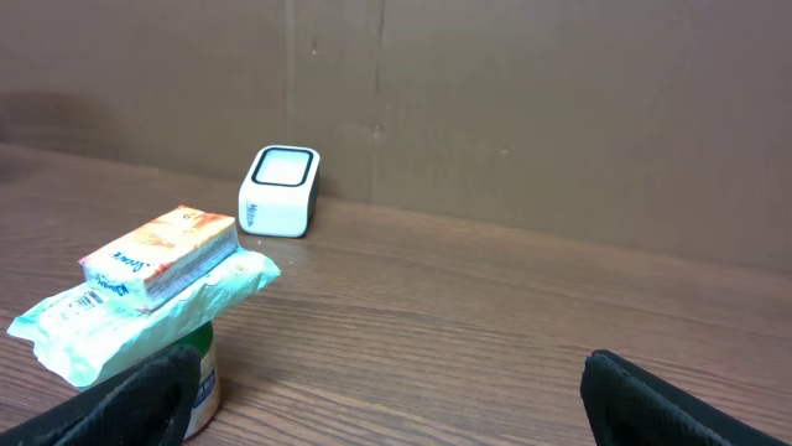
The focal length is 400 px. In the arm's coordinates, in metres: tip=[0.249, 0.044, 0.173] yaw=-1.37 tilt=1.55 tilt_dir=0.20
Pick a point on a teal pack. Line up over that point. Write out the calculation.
Teal pack: pixel (92, 336)
Going straight down, the gripper lands: below the picture
Error right in the picture ~ -0.149 m
Error up in the picture ~ 0.087 m
Picture right, in the arm's axes = (cos(yaw), sin(yaw)) = (cos(-1.37), sin(-1.37)) = (0.199, -0.980)
Picture up, in the arm's axes = (-sin(yaw), cos(yaw)) = (0.980, 0.199)
Move = error right * picture right + error up * picture up = -0.149 * (0.199, -0.980) + 0.087 * (0.980, 0.199) = (0.056, 0.163) m
Target = tip + move = (0.249, 0.044) + (0.056, 0.163) = (0.305, 0.207) m
Distance to move = sqrt(0.056**2 + 0.163**2) = 0.172 m
Lined up before moving (within 0.02 m)? 0.172 >= 0.02, so no
